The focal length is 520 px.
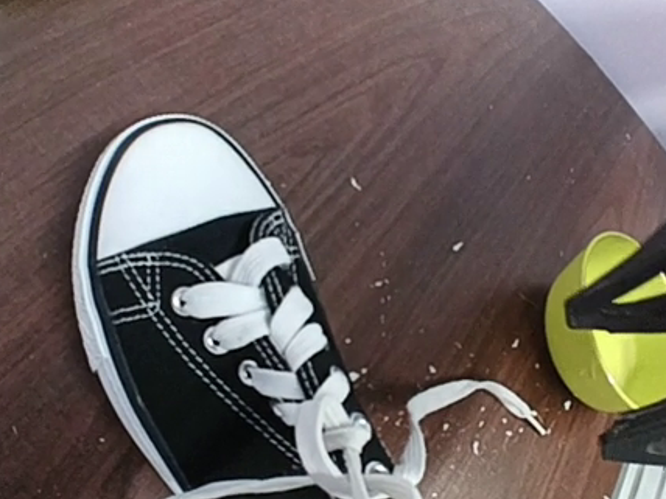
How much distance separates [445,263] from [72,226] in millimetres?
189

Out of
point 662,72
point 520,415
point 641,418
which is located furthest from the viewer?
point 662,72

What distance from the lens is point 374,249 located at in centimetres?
26.3

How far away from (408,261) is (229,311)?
0.126m

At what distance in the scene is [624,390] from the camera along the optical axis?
0.944 feet

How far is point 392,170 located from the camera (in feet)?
0.955

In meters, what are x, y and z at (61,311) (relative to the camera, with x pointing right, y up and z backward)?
(-0.106, -0.022, -0.185)

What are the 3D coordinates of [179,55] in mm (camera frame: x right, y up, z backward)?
(-82, 104, -259)

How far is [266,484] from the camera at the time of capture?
16.3 centimetres

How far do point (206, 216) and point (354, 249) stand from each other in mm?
94

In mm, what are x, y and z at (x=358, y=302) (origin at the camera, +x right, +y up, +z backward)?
(12, -25, -246)

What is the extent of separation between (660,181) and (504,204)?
269mm

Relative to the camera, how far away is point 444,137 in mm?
323

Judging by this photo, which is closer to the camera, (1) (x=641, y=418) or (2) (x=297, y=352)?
(1) (x=641, y=418)

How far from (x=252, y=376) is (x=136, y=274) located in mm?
52

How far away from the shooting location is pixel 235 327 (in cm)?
16.8

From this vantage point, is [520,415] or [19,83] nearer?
[19,83]

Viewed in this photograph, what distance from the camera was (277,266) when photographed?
0.178 metres

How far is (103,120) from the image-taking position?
0.740 feet

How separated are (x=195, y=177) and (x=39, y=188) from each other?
76 mm

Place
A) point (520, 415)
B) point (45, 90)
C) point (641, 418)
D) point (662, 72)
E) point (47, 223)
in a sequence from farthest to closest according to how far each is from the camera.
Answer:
point (662, 72) → point (520, 415) → point (45, 90) → point (47, 223) → point (641, 418)

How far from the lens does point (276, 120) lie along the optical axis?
0.269m
